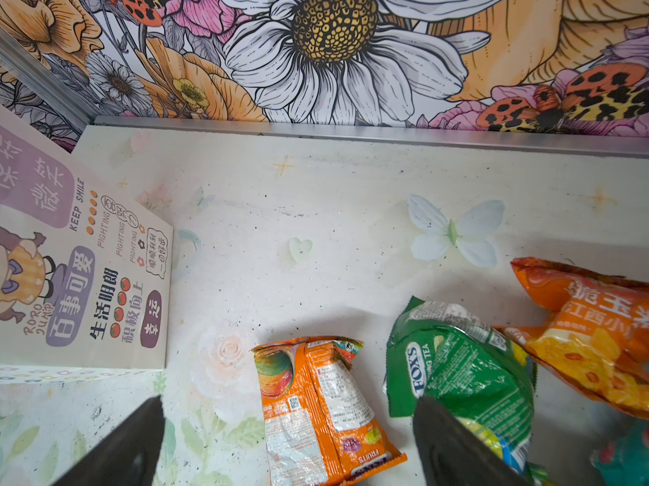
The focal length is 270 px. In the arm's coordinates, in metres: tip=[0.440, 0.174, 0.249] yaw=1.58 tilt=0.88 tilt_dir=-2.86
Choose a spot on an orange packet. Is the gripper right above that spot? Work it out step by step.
Orange packet: pixel (312, 404)
Going straight down, the gripper lands at: (344, 385)
Gap right in the image ≈ -0.034 m
Gap up in the image ≈ -0.017 m
Image right, in the arm's axes = (cos(yaw), sin(yaw)) = (cos(1.58), sin(1.58)) = (-0.009, 1.000)
Image up, in the arm's axes = (-sin(yaw), cos(yaw)) = (-1.000, -0.009)
Move = gap right × image right + gap up × image up = -0.034 × (-0.009, 1.000) + (-0.017) × (-1.000, -0.009) = (0.017, -0.034) m
New position = tip + move = (0.440, 0.174) + (0.017, -0.034) = (0.457, 0.140) m
Length of the move = √(0.017² + (-0.034)²) = 0.038 m
Lined up (within 0.02 m)? 0.038 ≥ 0.02, so no
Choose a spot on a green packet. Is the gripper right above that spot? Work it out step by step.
Green packet: pixel (463, 369)
Going straight down, the gripper lands at: (344, 385)
Gap right in the image ≈ 0.101 m
Gap up in the image ≈ 0.013 m
Image right, in the arm's axes = (cos(yaw), sin(yaw)) = (cos(1.58), sin(1.58)) = (-0.009, 1.000)
Image up, in the arm's axes = (-sin(yaw), cos(yaw)) = (-1.000, -0.009)
Move = gap right × image right + gap up × image up = 0.101 × (-0.009, 1.000) + 0.013 × (-1.000, -0.009) = (-0.014, 0.101) m
New position = tip + move = (0.440, 0.174) + (-0.014, 0.101) = (0.426, 0.275) m
Length of the move = √((-0.014)² + 0.101²) = 0.102 m
Lined up (within 0.02 m)? 0.102 ≥ 0.02, so no
